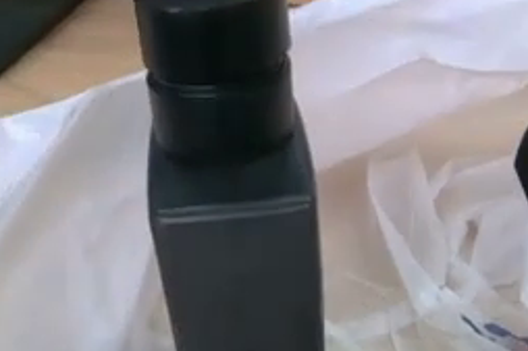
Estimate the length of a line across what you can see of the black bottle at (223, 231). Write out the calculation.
Real size ≈ 3.2 cm
Endpoints: (154, 238), (317, 223)
Size in the image = √((317 − 154)² + (238 − 223)²) = 164 px
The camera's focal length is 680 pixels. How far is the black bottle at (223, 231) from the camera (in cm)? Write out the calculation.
Depth = focal length × real size ÷ size in the image = 680 × 3.2 ÷ 164 = 13.3 cm
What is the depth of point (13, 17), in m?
0.533
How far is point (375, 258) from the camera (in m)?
0.264
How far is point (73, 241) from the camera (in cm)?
22.2
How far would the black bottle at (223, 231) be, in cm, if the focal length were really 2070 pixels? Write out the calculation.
Depth = focal length × real size ÷ size in the image = 2070 × 3.2 ÷ 164 = 40.4 cm
